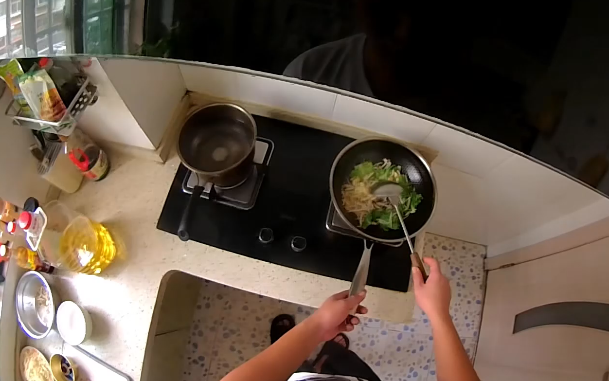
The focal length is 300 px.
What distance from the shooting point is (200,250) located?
81.3 cm

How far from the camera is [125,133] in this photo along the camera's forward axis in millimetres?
768

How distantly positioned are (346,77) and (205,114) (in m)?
0.52

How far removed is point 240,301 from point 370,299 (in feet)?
2.96

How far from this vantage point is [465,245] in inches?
70.03

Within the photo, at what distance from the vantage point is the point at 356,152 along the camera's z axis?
0.82 meters

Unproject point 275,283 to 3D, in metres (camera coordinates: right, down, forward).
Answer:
(-0.082, 0.254, 0.795)

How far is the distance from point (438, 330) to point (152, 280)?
0.75 metres

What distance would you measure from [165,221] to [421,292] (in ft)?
2.35

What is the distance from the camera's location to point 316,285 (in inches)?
31.40

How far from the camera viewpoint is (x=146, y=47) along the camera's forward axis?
1.19m

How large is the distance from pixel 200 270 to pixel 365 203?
19.44 inches

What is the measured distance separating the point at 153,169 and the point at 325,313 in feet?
2.36

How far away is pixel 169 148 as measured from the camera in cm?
91.7

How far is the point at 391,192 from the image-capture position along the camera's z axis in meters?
0.77

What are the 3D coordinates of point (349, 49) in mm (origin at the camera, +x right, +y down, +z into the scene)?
(68, -224, 436)

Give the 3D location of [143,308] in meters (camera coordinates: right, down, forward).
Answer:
(-0.468, 0.333, 0.728)

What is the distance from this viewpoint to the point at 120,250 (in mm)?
794
